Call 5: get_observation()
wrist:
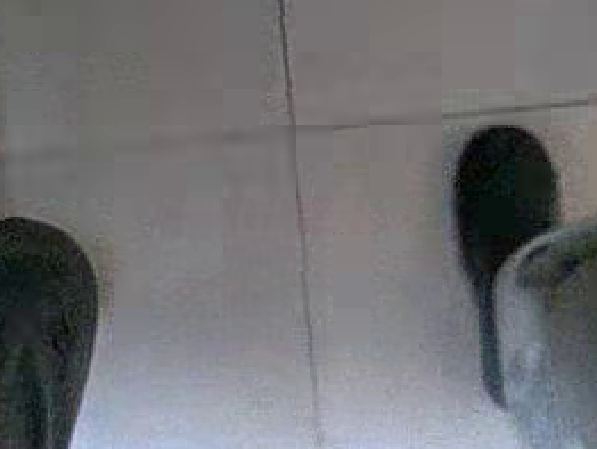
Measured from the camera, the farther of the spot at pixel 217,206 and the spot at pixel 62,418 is the spot at pixel 217,206.
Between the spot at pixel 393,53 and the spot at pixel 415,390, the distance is 24.3 cm.
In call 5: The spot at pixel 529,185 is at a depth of 63.2 cm.
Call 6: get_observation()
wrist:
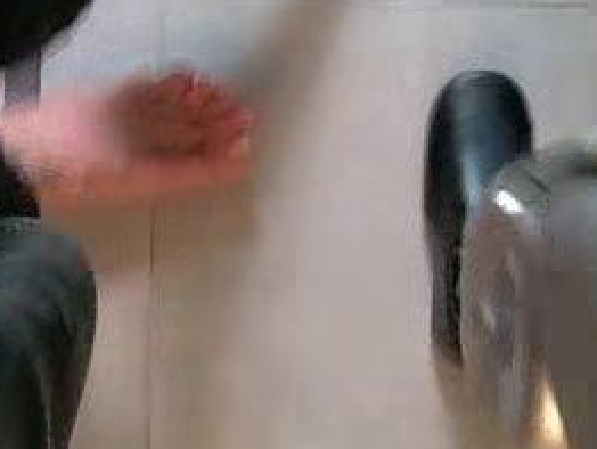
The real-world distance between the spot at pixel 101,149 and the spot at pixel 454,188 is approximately 22.3 cm.
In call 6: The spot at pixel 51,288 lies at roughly 8.8 cm from the camera.
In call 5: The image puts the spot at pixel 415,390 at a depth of 67.5 cm.
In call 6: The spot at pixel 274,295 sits 65.8 cm from the camera.
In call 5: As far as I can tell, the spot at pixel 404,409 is 67.7 cm from the camera.
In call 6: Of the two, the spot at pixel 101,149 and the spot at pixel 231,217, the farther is the spot at pixel 231,217.
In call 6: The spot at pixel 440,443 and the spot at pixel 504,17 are 29.9 cm apart.
